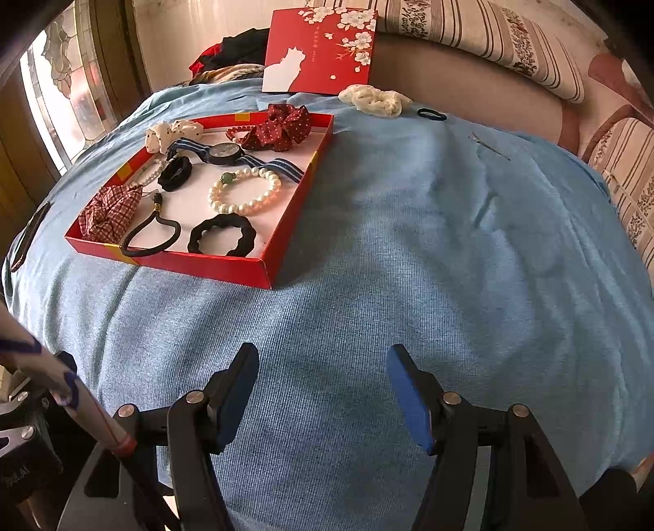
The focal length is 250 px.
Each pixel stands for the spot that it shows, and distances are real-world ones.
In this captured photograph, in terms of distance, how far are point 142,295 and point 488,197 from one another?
1.166ft

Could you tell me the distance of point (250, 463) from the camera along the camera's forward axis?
10.4 centimetres

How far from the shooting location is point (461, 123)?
373 mm

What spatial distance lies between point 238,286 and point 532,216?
13.11 inches

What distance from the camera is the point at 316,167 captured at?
231mm

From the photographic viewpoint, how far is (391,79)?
1.424 ft

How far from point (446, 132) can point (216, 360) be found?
1.429ft

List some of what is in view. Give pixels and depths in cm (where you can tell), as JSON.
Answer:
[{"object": "white cat", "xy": [287, 71], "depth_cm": 40.0}, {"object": "red dotted scrunchie", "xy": [282, 126], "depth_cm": 24.1}, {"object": "plaid scrunchie", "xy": [106, 211]}, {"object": "pearl bracelet", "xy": [245, 191]}, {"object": "cream scrunchie", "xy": [374, 100], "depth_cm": 34.2}, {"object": "thin black hair band", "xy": [432, 114]}]

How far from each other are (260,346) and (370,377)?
6.5 centimetres

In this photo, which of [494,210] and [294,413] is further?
[494,210]

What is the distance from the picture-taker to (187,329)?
14.2 centimetres

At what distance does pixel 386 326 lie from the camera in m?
0.147

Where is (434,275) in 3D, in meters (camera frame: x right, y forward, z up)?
(0.080, 0.169, 0.004)

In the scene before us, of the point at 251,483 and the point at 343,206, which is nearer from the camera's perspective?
the point at 251,483

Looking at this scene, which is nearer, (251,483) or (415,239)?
(251,483)

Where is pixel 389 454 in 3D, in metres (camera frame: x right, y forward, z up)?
(0.035, 0.107, -0.092)

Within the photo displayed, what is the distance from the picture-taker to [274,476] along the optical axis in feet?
0.330

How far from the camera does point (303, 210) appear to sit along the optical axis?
0.206m
